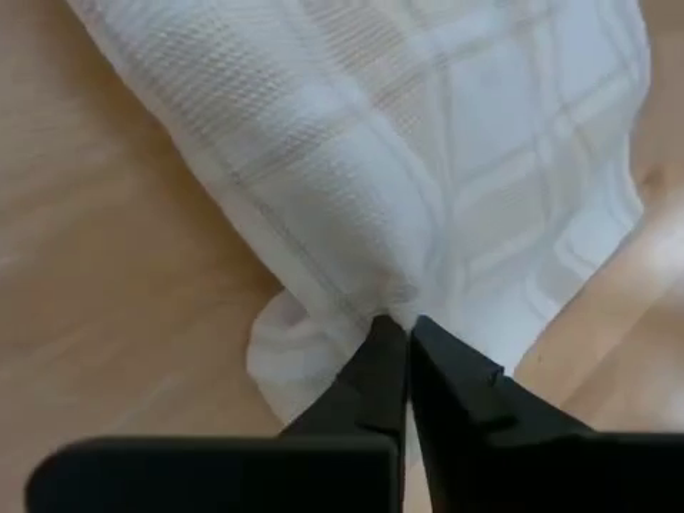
[request] Looking at this photo, is the spot at pixel (137, 186) or the spot at pixel (176, 460) farther from where the picture was taken?
[reply] the spot at pixel (137, 186)
[request] Please tell me the depth of the spot at pixel (447, 490) as seen from the camera. Give it in cm.
[reply] 7.0 cm
[request] Camera-to-spot at pixel (54, 313) range, in cm?
[reply] 10.1 cm
[request] Looking at this photo, would you say the spot at pixel (427, 177) is nearer to the camera than the spot at pixel (127, 240)?
[reply] no
[request] What's the range from the camera to the spot at pixel (59, 446), in cm?
[reply] 10.4 cm
